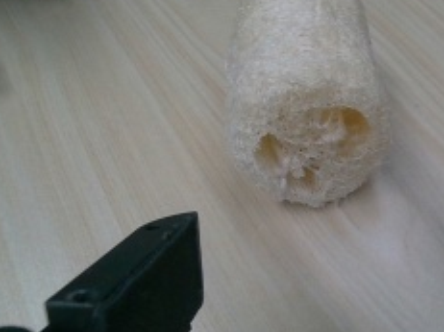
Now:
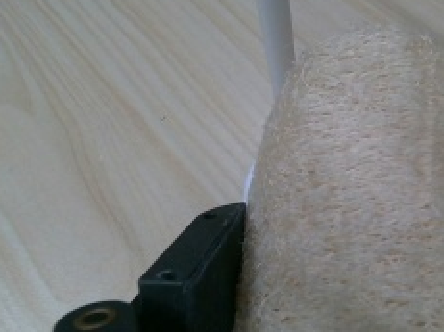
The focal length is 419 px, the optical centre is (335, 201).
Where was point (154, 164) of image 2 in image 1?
[415, 138]
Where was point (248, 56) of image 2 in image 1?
out of view
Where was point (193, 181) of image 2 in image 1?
out of view
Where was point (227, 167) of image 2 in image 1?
out of view
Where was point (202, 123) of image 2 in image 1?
out of view
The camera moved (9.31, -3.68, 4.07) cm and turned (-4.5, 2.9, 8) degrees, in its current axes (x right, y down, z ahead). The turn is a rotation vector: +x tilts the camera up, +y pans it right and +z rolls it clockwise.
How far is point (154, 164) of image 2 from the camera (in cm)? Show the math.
Match in image 1: (415, 138)
Lens distortion: small
Without the rotation = (415, 138) rotated by (4.5, -2.9, -8) degrees = (382, 95)
Disparity in x = 382 - 154 = 228 px
Pixels from centre = 382 - 335 = 47 px
Depth = (focal length × move right - pixels from centre × move ahead) / disparity = (419 × 9.31 - 47 × 4.07) / 228 = (3900.89 - 191.29) / 228 = 3709.6 / 228 = 16.3 cm
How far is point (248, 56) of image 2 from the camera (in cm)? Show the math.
Match in image 1: out of view, so can't triangulate
Depth ≈ 18.7 cm
